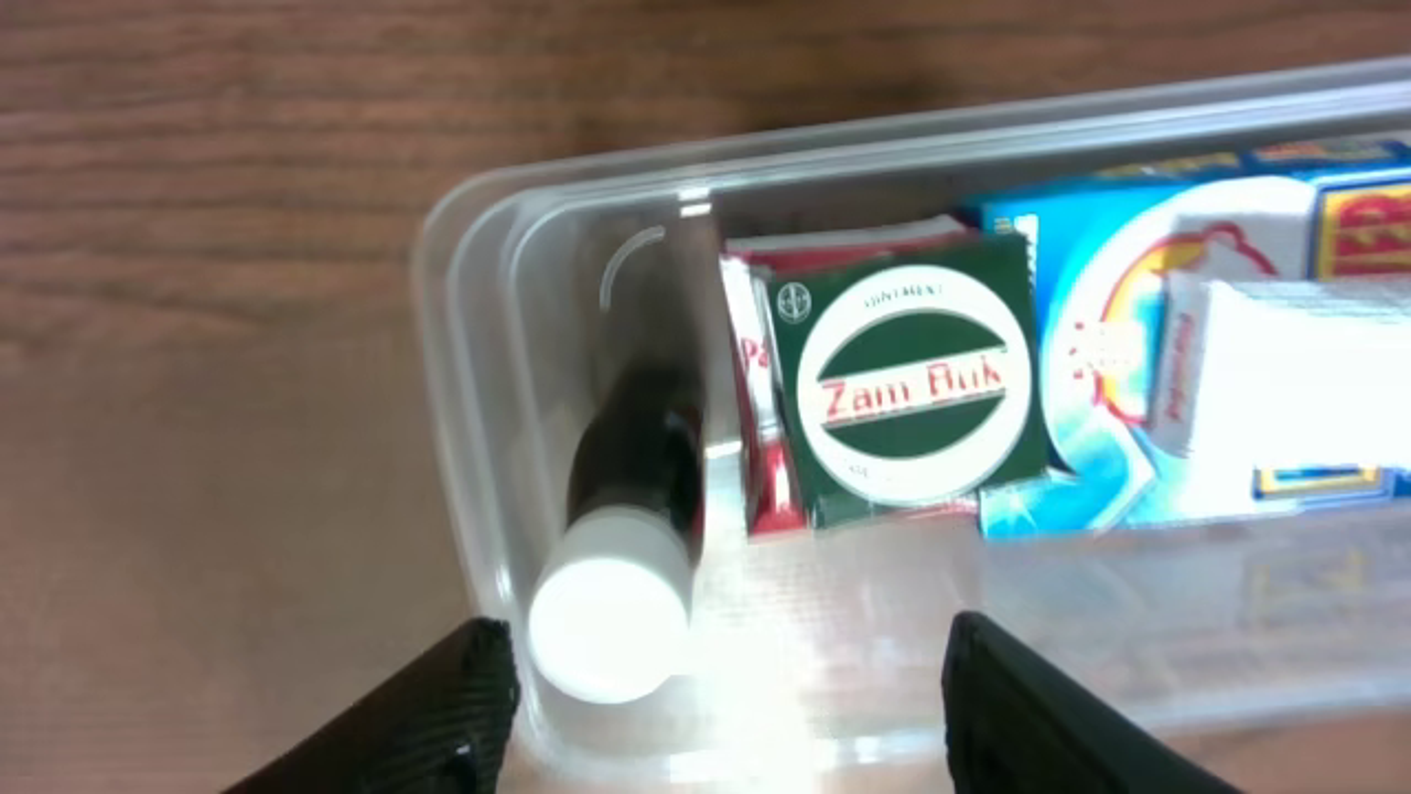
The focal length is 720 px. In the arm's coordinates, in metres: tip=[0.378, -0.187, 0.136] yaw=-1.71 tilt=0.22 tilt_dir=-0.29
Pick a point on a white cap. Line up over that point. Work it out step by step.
White cap: pixel (609, 609)
Going straight down, the gripper lands at: (694, 398)
Gap right in the picture ≈ -0.016 m
Gap up in the picture ≈ -0.012 m
Picture right, in the arm's axes = (cos(yaw), sin(yaw)) = (cos(-1.71), sin(-1.71)) = (-0.139, -0.990)
Picture up, in the arm's axes = (-sin(yaw), cos(yaw)) = (0.990, -0.139)
Move = gap right * picture right + gap up * picture up = -0.016 * (-0.139, -0.990) + (-0.012) * (0.990, -0.139) = (-0.010, 0.018) m
New position = tip + move = (0.378, -0.187) + (-0.010, 0.018) = (0.368, -0.169) m
Distance to move = sqrt((-0.010)^2 + 0.018^2) = 0.021 m
Already lined up (within 0.02 m)? 0.021 >= 0.02, so no
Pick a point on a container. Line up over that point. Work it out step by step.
Container: pixel (1222, 625)
Going straight down, the gripper lands at: (694, 398)
Gap right in the picture ≈ 0.196 m
Gap up in the picture ≈ -0.087 m
Picture right, in the arm's axes = (cos(yaw), sin(yaw)) = (cos(-1.71), sin(-1.71)) = (-0.139, -0.990)
Picture up, in the arm's axes = (-sin(yaw), cos(yaw)) = (0.990, -0.139)
Move = gap right * picture right + gap up * picture up = 0.196 * (-0.139, -0.990) + (-0.087) * (0.990, -0.139) = (-0.113, -0.182) m
New position = tip + move = (0.378, -0.187) + (-0.113, -0.182) = (0.265, -0.369) m
Distance to move = sqrt((-0.113)^2 + (-0.182)^2) = 0.214 m
Already lined up (within 0.02 m)? 0.214 >= 0.02, so no
